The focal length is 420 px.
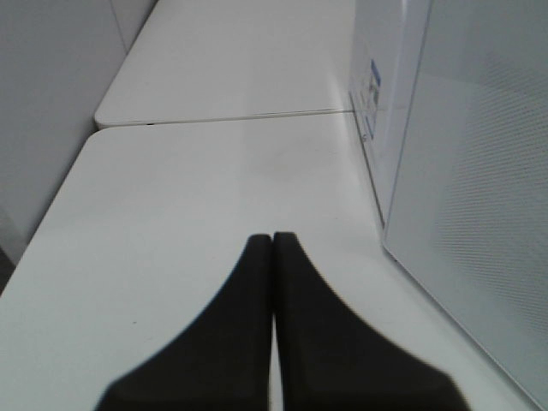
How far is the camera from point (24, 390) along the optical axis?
1.035ft

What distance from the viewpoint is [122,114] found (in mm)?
589

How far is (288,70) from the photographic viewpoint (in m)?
0.653

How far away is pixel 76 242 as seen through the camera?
0.425 meters

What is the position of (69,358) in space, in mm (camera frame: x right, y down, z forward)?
(-158, 134, 333)

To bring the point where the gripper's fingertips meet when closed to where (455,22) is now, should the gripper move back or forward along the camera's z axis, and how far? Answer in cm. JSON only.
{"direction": "forward", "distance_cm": 10.3}

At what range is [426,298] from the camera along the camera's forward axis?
0.351 meters

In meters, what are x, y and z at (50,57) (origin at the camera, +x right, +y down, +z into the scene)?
(-0.253, -0.147, 0.486)

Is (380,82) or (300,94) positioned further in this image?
(300,94)

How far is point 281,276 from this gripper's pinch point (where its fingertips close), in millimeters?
29

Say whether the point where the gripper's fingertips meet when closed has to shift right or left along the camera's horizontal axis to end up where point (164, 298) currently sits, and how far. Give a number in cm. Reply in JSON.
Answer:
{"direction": "left", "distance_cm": 9.3}

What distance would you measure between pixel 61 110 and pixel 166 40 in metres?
0.323

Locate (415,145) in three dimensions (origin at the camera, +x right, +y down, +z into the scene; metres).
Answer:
(0.097, -0.028, 0.286)

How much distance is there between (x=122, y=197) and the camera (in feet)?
1.550

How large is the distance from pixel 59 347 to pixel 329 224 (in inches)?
10.07

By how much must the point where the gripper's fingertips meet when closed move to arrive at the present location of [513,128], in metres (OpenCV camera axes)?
(0.121, -0.061, 0.093)

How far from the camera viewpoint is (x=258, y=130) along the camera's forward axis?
1.796ft

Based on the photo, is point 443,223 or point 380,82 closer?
point 443,223

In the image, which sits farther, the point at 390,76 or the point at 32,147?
the point at 32,147

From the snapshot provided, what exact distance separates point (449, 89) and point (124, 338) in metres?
0.300

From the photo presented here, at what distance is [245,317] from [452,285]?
26.8 cm

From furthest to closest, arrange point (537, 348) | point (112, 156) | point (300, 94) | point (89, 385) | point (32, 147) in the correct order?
point (300, 94) > point (112, 156) > point (32, 147) > point (89, 385) > point (537, 348)

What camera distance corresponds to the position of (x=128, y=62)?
710mm

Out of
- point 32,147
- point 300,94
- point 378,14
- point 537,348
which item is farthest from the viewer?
point 300,94

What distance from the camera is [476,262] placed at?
275mm

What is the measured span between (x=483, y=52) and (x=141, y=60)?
0.615m

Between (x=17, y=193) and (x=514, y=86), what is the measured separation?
43.9cm
